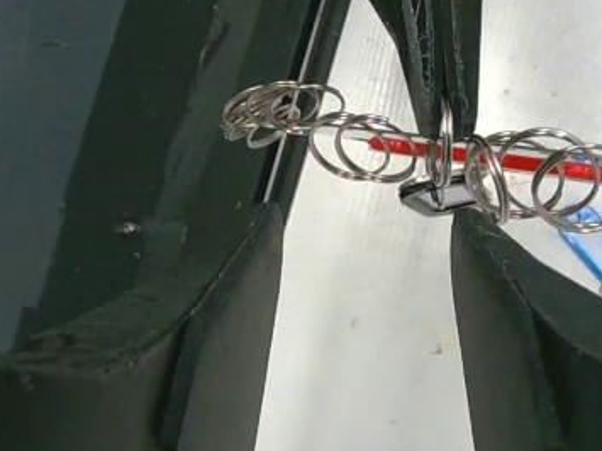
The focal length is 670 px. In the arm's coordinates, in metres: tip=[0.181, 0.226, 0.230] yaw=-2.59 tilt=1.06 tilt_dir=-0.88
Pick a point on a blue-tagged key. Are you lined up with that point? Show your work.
Blue-tagged key: at (597, 250)
Going straight down, the gripper lands at: (470, 244)
Offset right in the picture ≈ 0.067 m
Offset up in the picture ≈ -0.004 m
Picture right, in the arm's axes = (cos(yaw), sin(yaw)) = (cos(-2.59), sin(-2.59)) = (-0.852, -0.524)
Picture up, in the arm's axes = (-sin(yaw), cos(yaw)) = (0.524, -0.852)
Move = offset right × picture right + offset up × picture up = 0.067 × (-0.852, -0.524) + (-0.004) × (0.524, -0.852) = (-0.059, -0.032) m
New position = tip + move = (0.181, 0.226) + (-0.059, -0.032) = (0.122, 0.194) m
Length of the move = √((-0.059)² + (-0.032)²) = 0.067 m
Lined up (within 0.02 m)? 0.067 ≥ 0.02, so no
